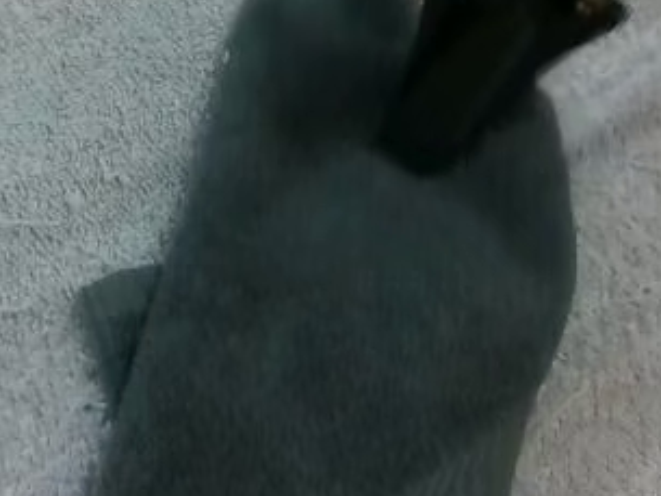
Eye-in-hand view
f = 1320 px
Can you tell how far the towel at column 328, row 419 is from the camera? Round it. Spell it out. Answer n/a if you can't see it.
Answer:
thirty-six centimetres
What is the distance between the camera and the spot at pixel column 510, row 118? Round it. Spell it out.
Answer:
forty-two centimetres
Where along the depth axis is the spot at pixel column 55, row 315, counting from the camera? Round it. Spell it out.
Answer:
thirty-six centimetres
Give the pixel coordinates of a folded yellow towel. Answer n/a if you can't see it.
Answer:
n/a
